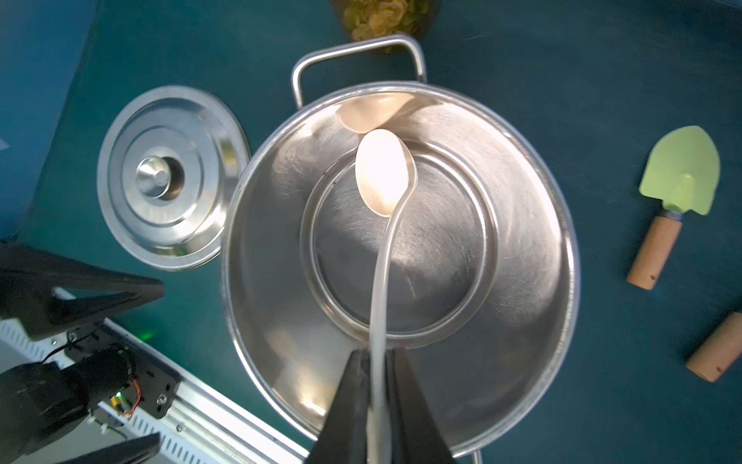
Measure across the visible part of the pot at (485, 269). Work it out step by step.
Actual size ≈ 25.2 cm
Edges: (226, 219), (578, 264)
Size in the image = sqrt((578 - 226)^2 + (264 - 219)^2) = 355 px
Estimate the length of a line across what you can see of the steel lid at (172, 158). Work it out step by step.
Actual size ≈ 26.0 cm
Edges: (141, 260), (195, 89)
Size in the image = sqrt((195 - 141)^2 + (260 - 89)^2) = 179 px
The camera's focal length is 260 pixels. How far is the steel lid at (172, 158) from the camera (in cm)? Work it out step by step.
Distance = focal length * actual size / size in the image = 260 * 26.0 / 179 = 37.8 cm
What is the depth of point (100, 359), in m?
0.377
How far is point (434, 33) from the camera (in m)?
0.347
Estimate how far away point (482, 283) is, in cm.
33.8
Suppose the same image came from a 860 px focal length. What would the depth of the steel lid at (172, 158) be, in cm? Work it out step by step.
Distance = focal length * actual size / size in the image = 860 * 26.0 / 179 = 124.9 cm
